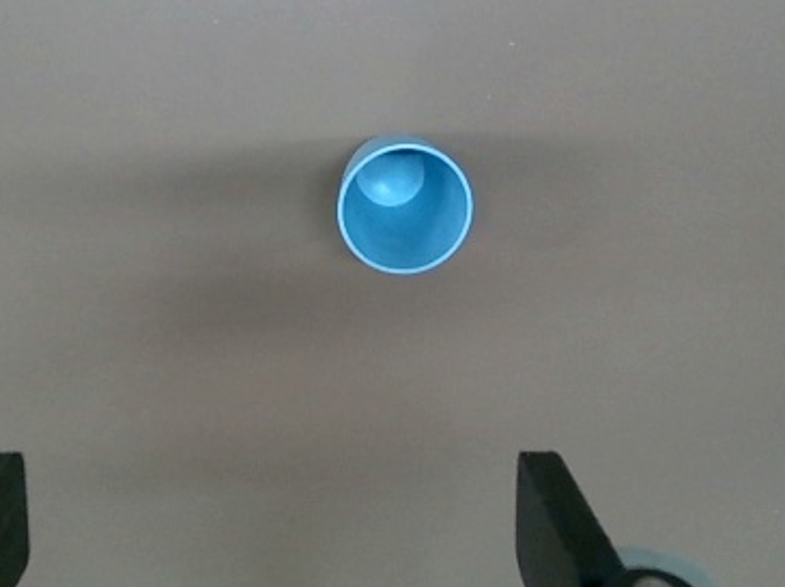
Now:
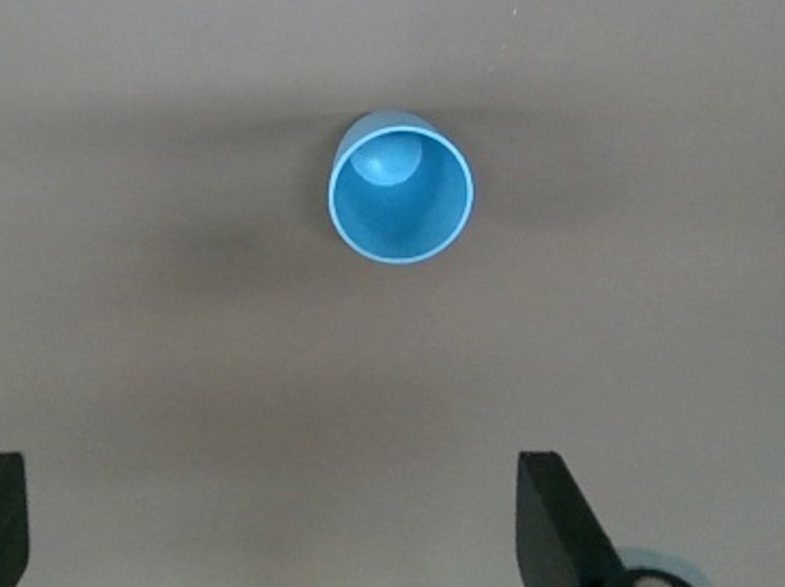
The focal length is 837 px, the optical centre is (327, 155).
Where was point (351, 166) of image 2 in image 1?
[358, 185]
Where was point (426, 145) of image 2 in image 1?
[429, 164]
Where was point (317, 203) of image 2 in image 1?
[326, 221]
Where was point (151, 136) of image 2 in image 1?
[170, 156]
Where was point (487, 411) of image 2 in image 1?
[485, 424]
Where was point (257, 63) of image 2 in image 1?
[270, 88]
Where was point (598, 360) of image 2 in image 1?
[592, 375]
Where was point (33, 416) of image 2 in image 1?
[49, 425]
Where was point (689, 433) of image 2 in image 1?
[680, 447]
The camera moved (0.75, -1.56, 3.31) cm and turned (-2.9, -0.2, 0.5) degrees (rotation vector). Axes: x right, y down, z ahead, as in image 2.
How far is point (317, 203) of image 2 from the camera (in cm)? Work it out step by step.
Same point in image 1: (326, 221)
Lens distortion: small
With the camera's turn undone = (326, 221) rotated by (2.9, 0.2, -0.5) degrees = (329, 178)
Disparity in y = 178 − 203 = -25 px
Pixels from centre = 178 − 155 = 23 px
Depth = (focal length × move down − pixels from centre × move ahead) / disparity = (837 × (-1.56) − 23 × 3.31) / (-25) = (-1305.72 − 76.13) / (-25) = -1381.85 / (-25) = 55.3 cm
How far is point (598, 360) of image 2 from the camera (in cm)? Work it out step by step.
Same point in image 1: (592, 375)
Lens distortion: small
With the camera's turn undone = (592, 375) rotated by (2.9, 0.2, -0.5) degrees = (594, 328)
Disparity in y = 328 − 360 = -32 px
Pixels from centre = 328 − 155 = 173 px
Depth = (focal length × move down − pixels from centre × move ahead) / disparity = (837 × (-1.56) − 173 × 3.31) / (-32) = (-1305.72 − 572.63) / (-32) = -1878.35 / (-32) = 58.7 cm
